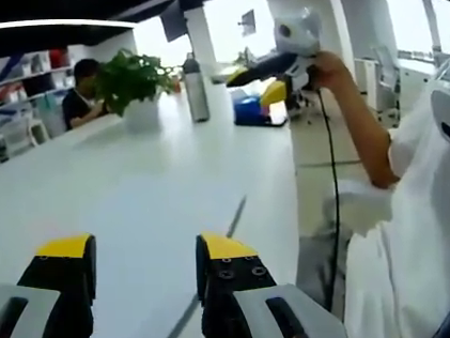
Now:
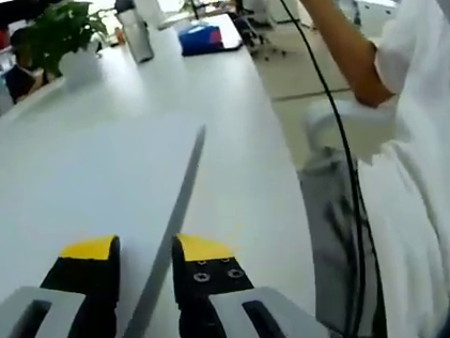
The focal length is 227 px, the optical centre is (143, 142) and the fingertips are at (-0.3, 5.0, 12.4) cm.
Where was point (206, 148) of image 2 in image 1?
[243, 214]
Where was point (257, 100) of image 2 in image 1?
[288, 178]
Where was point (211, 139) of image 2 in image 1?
[248, 207]
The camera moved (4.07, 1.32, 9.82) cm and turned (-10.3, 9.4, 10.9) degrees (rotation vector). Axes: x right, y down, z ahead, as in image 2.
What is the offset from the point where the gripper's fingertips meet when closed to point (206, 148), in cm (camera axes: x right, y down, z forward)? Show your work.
Same point in image 1: (243, 214)
Lens distortion: too large to triangulate
Estimated depth ~ 22.1 cm
Right of the camera ~ 6.4 cm
Down from the camera ~ 0.6 cm
From the fingertips = (right, down, depth) - fingertips = (6.4, 0.6, 22.1) - (-0.3, 5.0, 12.4) = (6.7, -4.4, 9.7) cm
Between the fingers? no
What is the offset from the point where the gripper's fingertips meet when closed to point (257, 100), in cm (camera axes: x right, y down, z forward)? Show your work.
Same point in image 1: (288, 178)
Lens distortion: too large to triangulate
Estimated depth ~ 26.5 cm
Right of the camera ~ 14.8 cm
Down from the camera ~ -5.5 cm
From the fingertips = (right, down, depth) - fingertips = (14.8, -5.5, 26.5) - (-0.3, 5.0, 12.4) = (15.1, -10.5, 14.1) cm
Between the fingers? no
